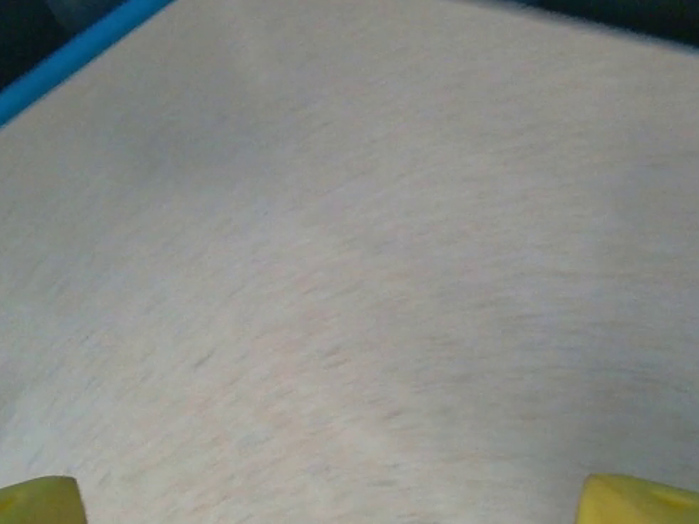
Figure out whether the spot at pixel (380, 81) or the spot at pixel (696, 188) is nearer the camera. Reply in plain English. Should be the spot at pixel (696, 188).
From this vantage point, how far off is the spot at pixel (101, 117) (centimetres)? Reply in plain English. Depth: 53.7 cm.
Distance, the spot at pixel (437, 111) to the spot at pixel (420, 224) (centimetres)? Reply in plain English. ~11.5 cm
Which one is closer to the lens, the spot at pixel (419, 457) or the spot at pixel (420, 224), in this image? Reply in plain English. The spot at pixel (419, 457) is nearer the lens.
